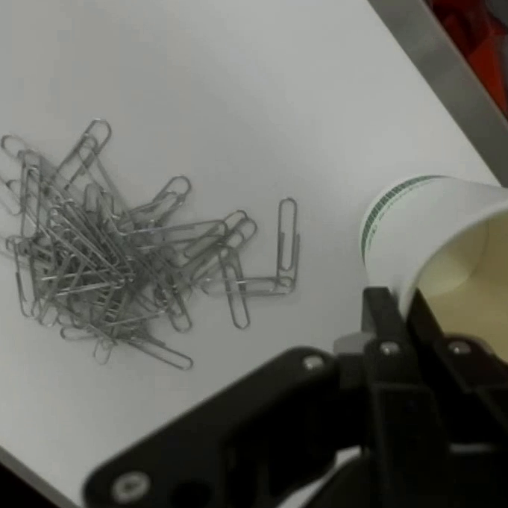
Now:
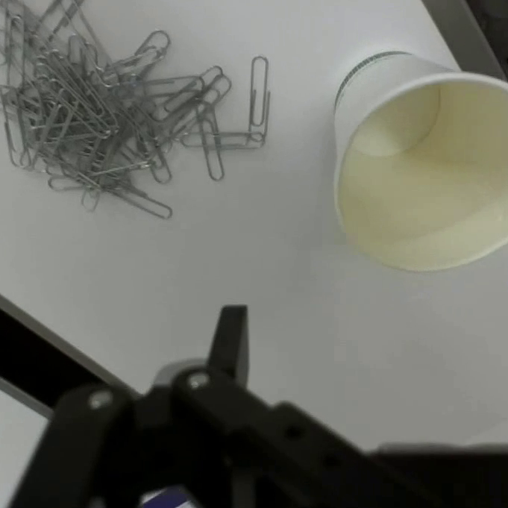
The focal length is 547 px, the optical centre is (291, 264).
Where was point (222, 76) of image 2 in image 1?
[247, 219]
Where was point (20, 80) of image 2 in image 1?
[34, 230]
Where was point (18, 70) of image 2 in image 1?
[32, 219]
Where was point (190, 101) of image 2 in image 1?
[212, 246]
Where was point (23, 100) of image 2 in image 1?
[36, 249]
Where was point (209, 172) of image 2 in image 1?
[234, 320]
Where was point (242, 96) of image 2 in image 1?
[268, 240]
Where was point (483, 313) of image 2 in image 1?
out of view
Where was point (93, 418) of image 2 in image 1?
on the gripper
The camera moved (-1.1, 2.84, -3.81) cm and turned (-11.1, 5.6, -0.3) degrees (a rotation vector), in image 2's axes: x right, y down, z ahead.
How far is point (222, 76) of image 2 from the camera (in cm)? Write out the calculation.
Same point in image 1: (247, 219)
Lens distortion: small
With the camera's turn undone = (247, 219) rotated by (11.1, -5.6, 0.3) degrees = (190, 107)
Disparity in x = 190 − 222 = -32 px
Pixels from centre = 190 − 291 = -101 px
Depth = (focal length × move right − pixels from centre × move ahead) ÷ disparity = (547 × (-1.1) − (-101) × (-3.81)) ÷ (-32) = (-601.7 − 384.81) ÷ (-32) = -986.51 ÷ (-32) = 30.8 cm
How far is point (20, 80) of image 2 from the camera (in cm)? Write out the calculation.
Same point in image 1: (34, 230)
Lens distortion: small
With the camera's turn undone = (34, 230) rotated by (11.1, -5.6, 0.3) degrees = (-44, 114)
Disparity in x = -44 − 20 = -64 px
Pixels from centre = -44 − 291 = -335 px
Depth = (focal length × move right − pixels from centre × move ahead) ÷ disparity = (547 × (-1.1) − (-335) × (-3.81)) ÷ (-64) = (-601.7 − 1276.35) ÷ (-64) = -1878.05 ÷ (-64) = 29.3 cm
